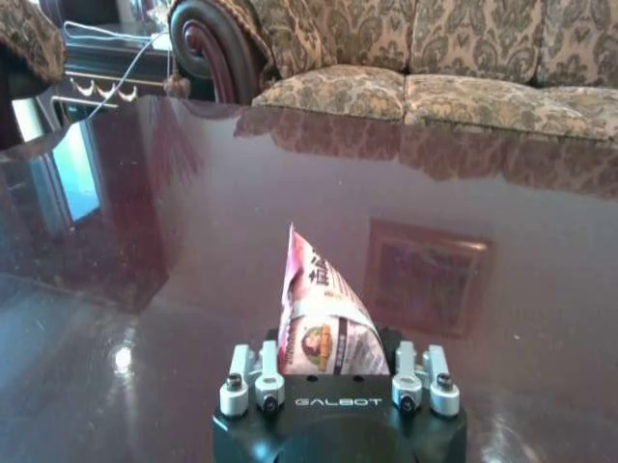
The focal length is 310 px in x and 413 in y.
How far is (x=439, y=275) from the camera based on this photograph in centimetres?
30.3

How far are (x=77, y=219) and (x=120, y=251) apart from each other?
84mm

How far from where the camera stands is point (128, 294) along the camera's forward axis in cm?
27.0

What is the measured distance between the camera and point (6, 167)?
0.435m

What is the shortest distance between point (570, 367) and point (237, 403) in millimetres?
240

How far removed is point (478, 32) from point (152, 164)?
140.2 centimetres

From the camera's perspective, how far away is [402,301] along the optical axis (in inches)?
10.75

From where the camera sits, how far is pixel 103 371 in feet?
0.705

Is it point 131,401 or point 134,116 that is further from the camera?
point 134,116

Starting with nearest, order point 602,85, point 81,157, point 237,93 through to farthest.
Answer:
point 81,157
point 237,93
point 602,85

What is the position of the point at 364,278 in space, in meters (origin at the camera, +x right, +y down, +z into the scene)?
(0.048, 0.030, 0.296)

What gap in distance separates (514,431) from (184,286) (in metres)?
0.259

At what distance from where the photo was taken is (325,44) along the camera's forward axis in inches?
56.24

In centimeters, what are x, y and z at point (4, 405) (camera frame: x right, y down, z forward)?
(-19.2, 8.0, 19.5)

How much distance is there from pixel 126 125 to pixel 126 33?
1.109 meters

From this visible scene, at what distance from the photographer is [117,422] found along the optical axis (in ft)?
0.618

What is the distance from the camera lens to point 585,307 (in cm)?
27.4

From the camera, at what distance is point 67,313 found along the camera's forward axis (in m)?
0.253

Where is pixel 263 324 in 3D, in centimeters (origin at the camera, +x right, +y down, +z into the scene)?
(-4.0, 5.4, 25.2)

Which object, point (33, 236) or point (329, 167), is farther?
point (329, 167)

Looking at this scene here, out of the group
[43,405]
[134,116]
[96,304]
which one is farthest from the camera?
[134,116]

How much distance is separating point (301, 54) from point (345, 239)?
1.004 meters

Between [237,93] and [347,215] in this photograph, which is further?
[237,93]
